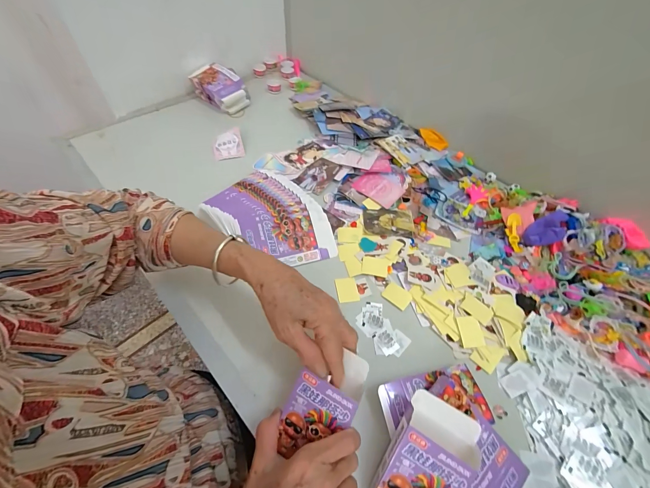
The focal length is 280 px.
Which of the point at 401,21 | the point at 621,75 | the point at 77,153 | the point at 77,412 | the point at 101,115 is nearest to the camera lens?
the point at 77,412

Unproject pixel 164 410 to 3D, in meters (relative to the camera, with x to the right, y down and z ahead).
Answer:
(-0.145, 0.150, 0.252)

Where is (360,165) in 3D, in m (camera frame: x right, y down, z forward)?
(0.071, -0.156, 0.556)

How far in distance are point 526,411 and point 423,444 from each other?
16.9 cm

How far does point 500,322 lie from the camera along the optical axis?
1.258 ft

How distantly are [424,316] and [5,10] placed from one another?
99.1 cm

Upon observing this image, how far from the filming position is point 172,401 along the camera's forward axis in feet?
0.891

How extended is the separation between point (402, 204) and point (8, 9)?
0.885 meters

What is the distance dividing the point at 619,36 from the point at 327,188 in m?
0.532

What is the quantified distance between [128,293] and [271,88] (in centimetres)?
90.3

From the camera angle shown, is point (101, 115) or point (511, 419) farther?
point (101, 115)

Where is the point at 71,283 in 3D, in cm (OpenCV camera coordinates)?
(-20.9, 3.2, 23.0)

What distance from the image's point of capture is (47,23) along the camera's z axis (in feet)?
1.979

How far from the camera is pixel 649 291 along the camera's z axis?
0.395m

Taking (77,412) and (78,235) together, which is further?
(78,235)

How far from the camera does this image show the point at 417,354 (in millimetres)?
373

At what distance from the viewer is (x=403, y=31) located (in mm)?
438

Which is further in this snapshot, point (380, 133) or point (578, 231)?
point (380, 133)

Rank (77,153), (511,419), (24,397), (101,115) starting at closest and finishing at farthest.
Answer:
1. (24,397)
2. (511,419)
3. (77,153)
4. (101,115)

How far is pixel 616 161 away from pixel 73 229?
893mm

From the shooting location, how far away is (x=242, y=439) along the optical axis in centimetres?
38.4

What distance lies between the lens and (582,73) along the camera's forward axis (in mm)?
504

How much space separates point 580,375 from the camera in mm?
345
